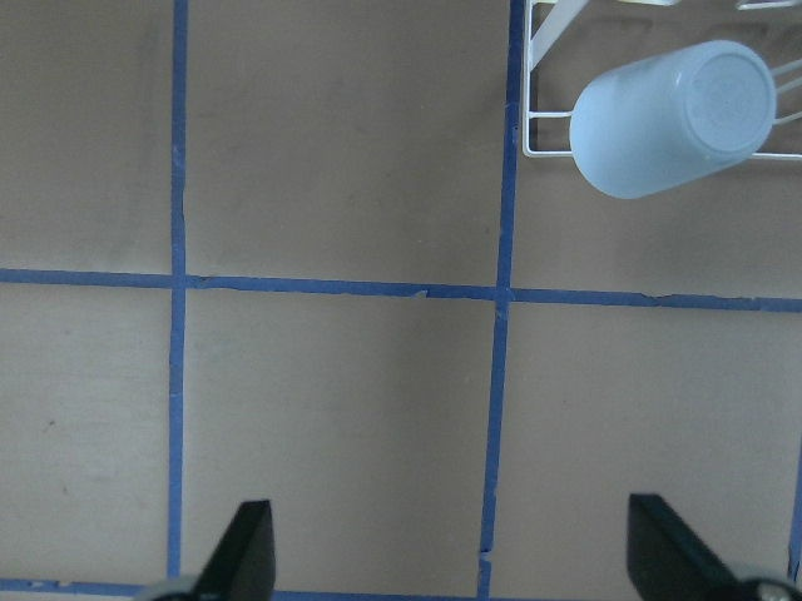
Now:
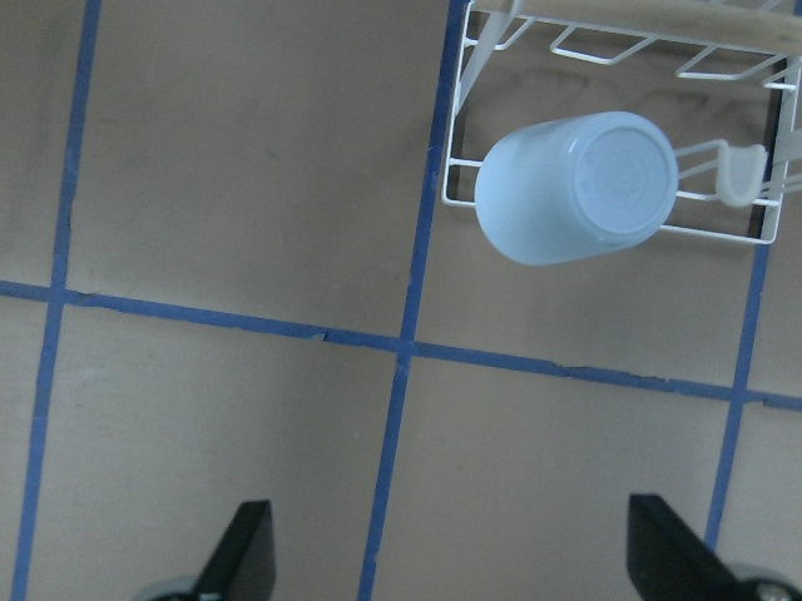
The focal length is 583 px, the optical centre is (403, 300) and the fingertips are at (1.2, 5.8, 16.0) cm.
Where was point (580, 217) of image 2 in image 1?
[694, 141]
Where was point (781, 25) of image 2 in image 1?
out of view
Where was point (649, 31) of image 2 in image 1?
out of view
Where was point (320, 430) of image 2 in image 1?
[431, 379]
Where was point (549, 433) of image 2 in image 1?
[645, 361]
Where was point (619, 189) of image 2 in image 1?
[726, 111]
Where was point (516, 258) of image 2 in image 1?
[615, 194]
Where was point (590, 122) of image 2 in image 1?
[693, 52]
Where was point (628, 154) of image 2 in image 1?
[731, 78]
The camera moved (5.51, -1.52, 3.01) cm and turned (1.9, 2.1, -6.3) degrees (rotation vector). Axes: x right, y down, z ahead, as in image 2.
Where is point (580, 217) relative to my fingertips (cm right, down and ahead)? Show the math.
In image 1: (694, 141)
Lens distortion: small
Without the rotation = (694, 141) rotated by (-1.9, -2.1, 6.3) degrees = (680, 195)
Parallax in x = 680 - 580 = 100 px
Pixels from centre = 680 - 403 = 277 px
Depth = (focal length · move right - pixels from centre · move ahead) / parallax = (583 · 5.51 - 277 · 3.01) / 100 = (3212.33 - 833.77) / 100 = 2378.56 / 100 = 23.8 cm
Right of the camera = (x - centre x) · depth / focal length = (580 - 403) · 23.8 / 583 = 7.2 cm
Down from the camera = (y - centre y) · depth / focal length = (217 - 300) · 23.8 / 583 = -3.4 cm
Offset = (right, down, depth) - fingertips = (7.2, -3.4, 23.8) - (1.2, 5.8, 16.0) = (6.0, -9.2, 7.8) cm
Would closing now pinch that exact spot? no
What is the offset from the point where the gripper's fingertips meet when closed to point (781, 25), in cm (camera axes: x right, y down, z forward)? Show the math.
In image 1: out of view, so can't triangulate
Depth by eye ≈ 22.1 cm
Right of the camera ≈ 14.5 cm
Down from the camera ≈ -10.5 cm
Offset = (right, down, depth) - fingertips = (14.5, -10.5, 22.1) - (1.2, 5.8, 16.0) = (13.3, -16.3, 6.1) cm
Would closing now pinch that exact spot? no
